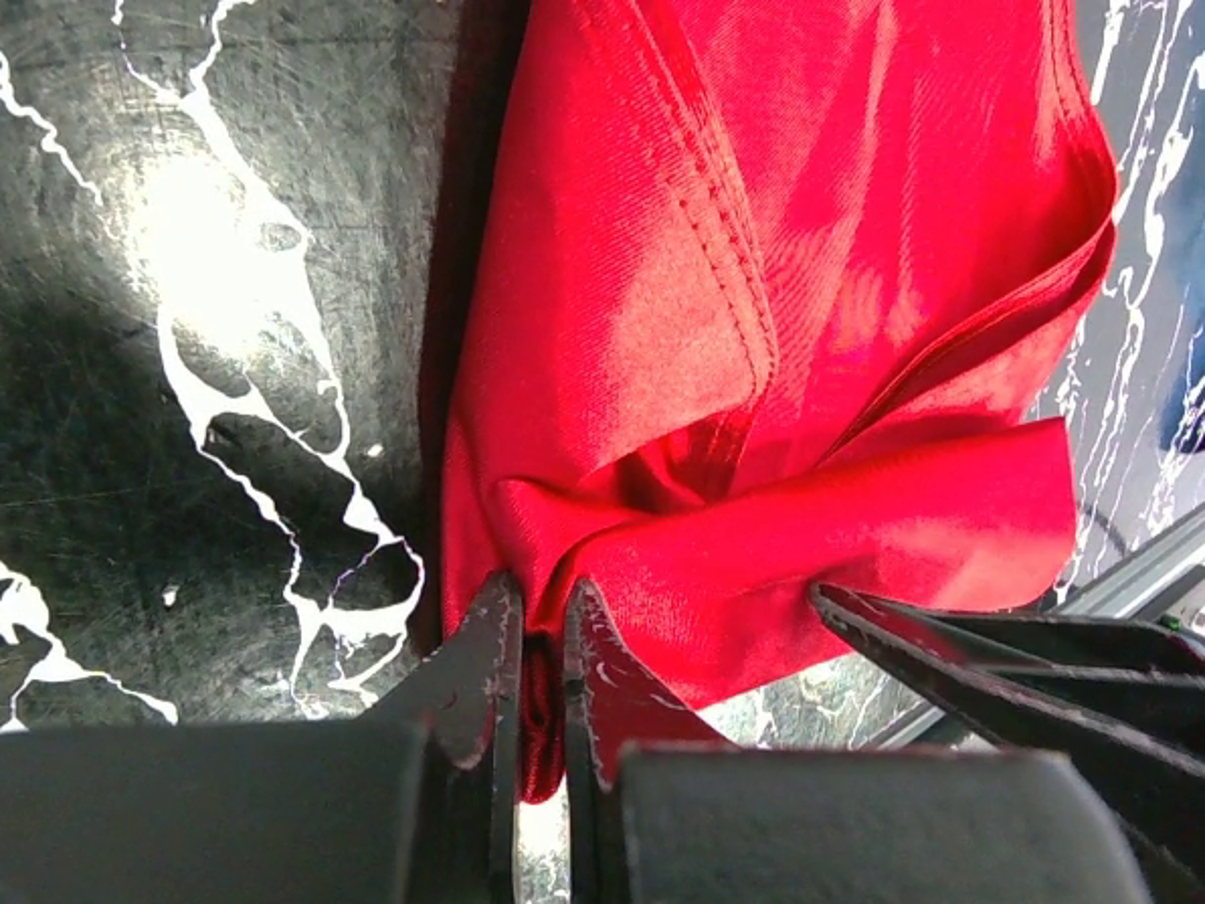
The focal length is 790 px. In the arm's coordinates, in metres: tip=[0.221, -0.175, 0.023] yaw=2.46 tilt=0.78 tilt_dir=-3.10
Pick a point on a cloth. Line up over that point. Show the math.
Cloth: at (797, 243)
Going straight down, the gripper lands at: (505, 563)
Offset right in the image ≈ 0.075 m
Offset up in the image ≈ 0.060 m
Image right, in the arm's axes = (cos(yaw), sin(yaw)) = (cos(2.46), sin(2.46)) = (-0.777, 0.630)
Image up, in the arm's axes = (-sin(yaw), cos(yaw)) = (-0.630, -0.777)
Move = offset right * image right + offset up * image up = 0.075 * (-0.777, 0.630) + 0.060 * (-0.630, -0.777) = (-0.096, 0.001) m
Target = tip + move = (0.221, -0.175) + (-0.096, 0.001) = (0.125, -0.174) m
Distance to move = sqrt((-0.096)^2 + 0.001^2) = 0.096 m
Lined up before moving (within 0.02 m)? 0.096 >= 0.02, so no
